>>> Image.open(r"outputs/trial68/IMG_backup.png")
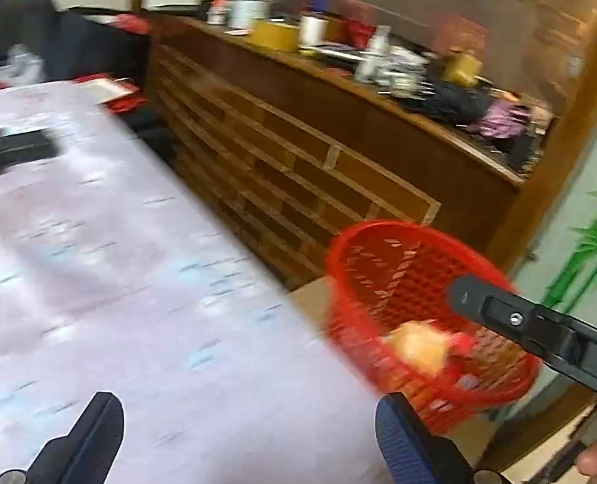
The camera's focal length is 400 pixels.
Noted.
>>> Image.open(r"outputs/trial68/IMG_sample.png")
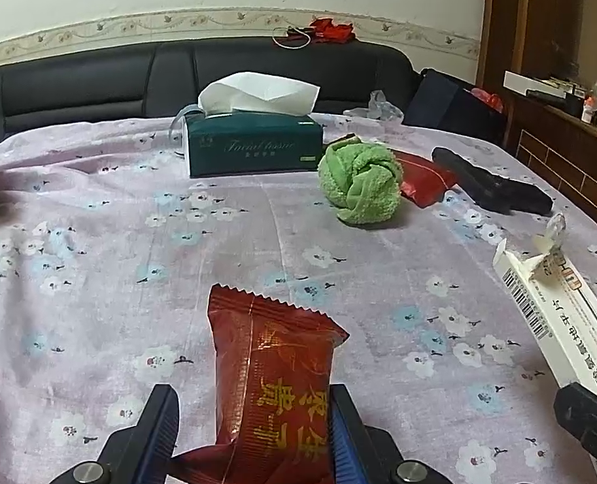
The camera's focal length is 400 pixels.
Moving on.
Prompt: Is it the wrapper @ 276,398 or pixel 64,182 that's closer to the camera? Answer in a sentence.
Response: The closer one is the wrapper @ 276,398.

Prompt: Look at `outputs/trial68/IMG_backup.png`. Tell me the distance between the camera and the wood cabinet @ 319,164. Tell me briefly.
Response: 29.4 inches or so.

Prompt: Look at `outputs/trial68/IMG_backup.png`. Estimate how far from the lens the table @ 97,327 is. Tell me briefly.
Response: Depth: 9.7 inches.

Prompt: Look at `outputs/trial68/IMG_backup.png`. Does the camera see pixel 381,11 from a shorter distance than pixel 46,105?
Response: No

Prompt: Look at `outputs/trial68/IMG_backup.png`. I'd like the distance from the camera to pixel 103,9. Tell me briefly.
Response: Close to 46.1 inches.

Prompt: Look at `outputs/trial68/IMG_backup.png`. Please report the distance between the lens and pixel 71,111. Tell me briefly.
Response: 19.7 inches, roughly.

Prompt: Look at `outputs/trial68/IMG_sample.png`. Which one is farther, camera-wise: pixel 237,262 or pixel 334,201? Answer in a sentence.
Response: That's pixel 334,201.

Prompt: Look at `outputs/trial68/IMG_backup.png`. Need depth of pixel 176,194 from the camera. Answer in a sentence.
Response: Pixel 176,194 sits about 15.4 inches away.

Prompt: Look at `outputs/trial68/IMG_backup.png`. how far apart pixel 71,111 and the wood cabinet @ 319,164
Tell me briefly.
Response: roughly 17.5 inches

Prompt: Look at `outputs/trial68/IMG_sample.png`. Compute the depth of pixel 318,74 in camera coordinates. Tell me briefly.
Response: About 54.7 inches.

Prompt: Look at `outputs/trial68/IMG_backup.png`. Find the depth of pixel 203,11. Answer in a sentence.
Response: The depth is 36.4 inches.

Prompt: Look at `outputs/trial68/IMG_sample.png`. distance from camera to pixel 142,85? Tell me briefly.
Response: 51.7 inches, roughly.

